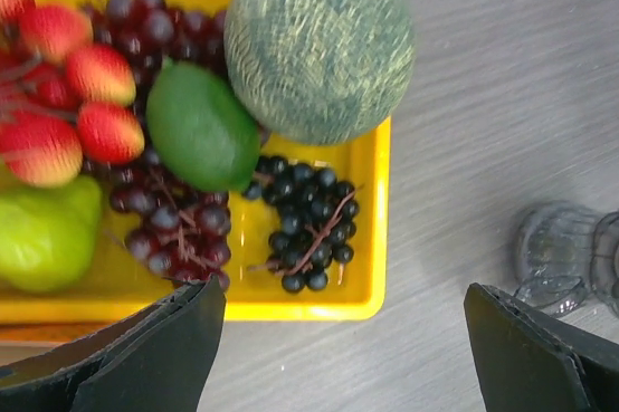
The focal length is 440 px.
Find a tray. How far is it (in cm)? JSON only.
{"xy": [118, 286], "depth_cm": 32.7}
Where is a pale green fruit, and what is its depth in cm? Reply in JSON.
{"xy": [46, 232], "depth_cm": 27.0}
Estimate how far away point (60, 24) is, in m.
0.261
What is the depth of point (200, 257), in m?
0.323
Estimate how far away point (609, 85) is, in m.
0.466
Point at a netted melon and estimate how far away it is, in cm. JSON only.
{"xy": [320, 45], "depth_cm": 23.2}
